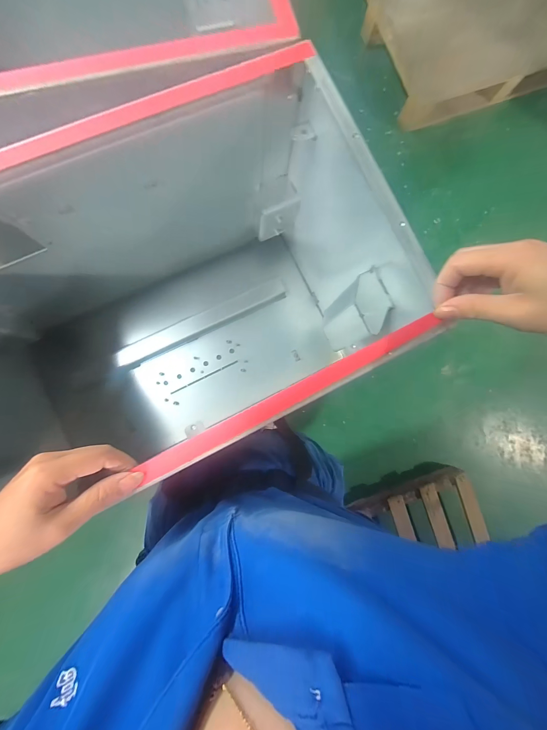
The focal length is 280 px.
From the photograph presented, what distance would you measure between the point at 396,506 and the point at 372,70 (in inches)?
82.68

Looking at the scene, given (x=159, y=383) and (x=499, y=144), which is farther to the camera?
(x=499, y=144)

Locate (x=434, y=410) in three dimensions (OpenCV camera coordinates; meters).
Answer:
(0.728, 0.204, 1.253)

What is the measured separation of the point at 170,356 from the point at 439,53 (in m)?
2.080

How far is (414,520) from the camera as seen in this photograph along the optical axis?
121.2 centimetres

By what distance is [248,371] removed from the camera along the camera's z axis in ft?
1.764

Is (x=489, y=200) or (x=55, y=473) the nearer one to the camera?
(x=55, y=473)

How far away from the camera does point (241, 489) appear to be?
0.357 meters

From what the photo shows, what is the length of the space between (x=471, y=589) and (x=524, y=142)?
2029mm

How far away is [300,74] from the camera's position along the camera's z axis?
0.294 meters

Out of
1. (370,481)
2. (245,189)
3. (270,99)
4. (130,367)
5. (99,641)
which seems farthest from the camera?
(370,481)

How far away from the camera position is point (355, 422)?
1.303 m

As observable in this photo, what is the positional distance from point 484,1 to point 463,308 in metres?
2.226

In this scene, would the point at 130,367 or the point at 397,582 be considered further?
the point at 130,367

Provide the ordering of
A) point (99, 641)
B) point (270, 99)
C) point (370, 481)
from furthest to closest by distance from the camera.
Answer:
point (370, 481) → point (270, 99) → point (99, 641)

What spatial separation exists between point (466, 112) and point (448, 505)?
196.0 centimetres

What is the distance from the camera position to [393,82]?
135.7 cm

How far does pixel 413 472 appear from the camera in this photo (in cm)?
128.9

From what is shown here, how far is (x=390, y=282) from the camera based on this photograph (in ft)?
1.077

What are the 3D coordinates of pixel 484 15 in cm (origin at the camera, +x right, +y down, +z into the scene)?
(103.8, -171.5, 136.5)

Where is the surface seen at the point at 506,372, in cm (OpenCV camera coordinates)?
(111.3, 3.5, 132.8)

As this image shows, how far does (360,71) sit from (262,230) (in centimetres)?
165.5

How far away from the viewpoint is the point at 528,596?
0.188 m
